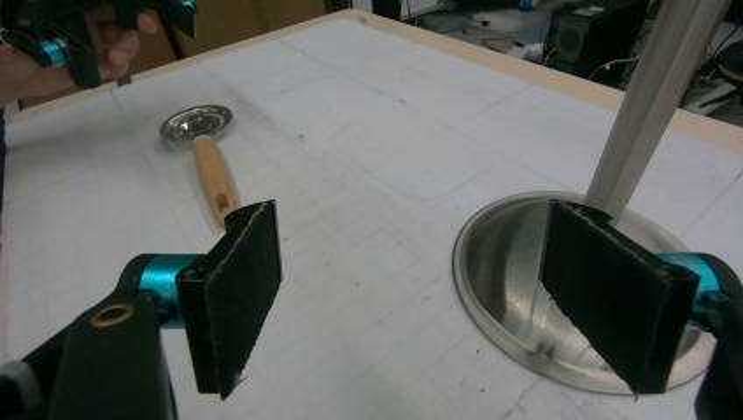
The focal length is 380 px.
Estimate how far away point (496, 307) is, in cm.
21.7
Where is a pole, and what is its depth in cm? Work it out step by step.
Pixel: (652, 97)
Opposite edges: (627, 90), (672, 113)
Size in the image = √((672 − 627)² + (113 − 90)²) = 51 px
Real size ≈ 1.9 cm
Depth = focal length × real size / size in the image = 380 × 1.9 / 51 = 14.2 cm
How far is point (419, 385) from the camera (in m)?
0.192
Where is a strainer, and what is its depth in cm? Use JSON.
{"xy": [205, 149], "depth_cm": 34.5}
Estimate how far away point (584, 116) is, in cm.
35.9
